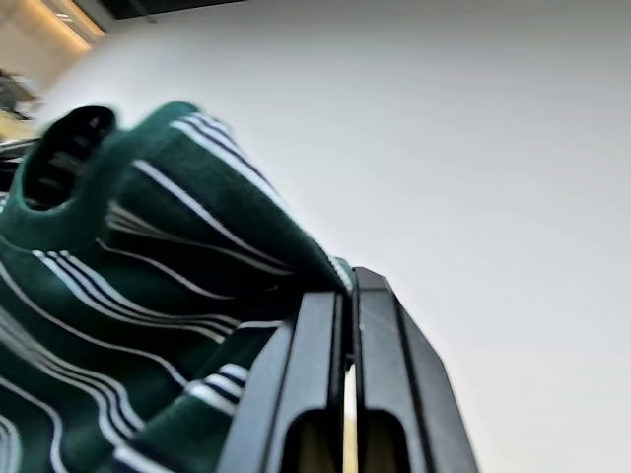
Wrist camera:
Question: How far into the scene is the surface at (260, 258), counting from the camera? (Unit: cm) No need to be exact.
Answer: 8 cm

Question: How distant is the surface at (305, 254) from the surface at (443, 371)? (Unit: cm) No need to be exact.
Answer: 4 cm

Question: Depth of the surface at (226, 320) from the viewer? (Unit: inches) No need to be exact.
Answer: 4 in

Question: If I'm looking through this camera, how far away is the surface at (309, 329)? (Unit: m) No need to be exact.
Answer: 0.07 m

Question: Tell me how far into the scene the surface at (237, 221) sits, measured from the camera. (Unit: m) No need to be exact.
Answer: 0.08 m

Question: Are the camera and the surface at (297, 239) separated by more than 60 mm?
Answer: yes

